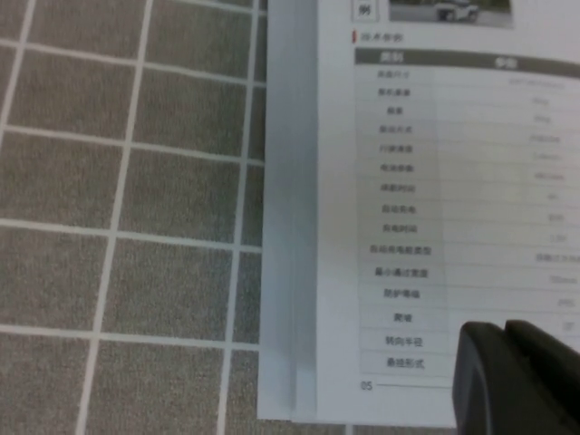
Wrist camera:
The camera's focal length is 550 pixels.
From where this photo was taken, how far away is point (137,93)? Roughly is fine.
10 inches
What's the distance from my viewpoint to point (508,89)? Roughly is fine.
9 inches
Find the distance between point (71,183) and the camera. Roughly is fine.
9 inches
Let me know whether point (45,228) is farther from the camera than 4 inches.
yes
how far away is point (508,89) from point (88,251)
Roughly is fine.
7 inches
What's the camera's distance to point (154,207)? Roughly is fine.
9 inches
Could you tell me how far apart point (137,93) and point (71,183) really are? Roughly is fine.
2 inches
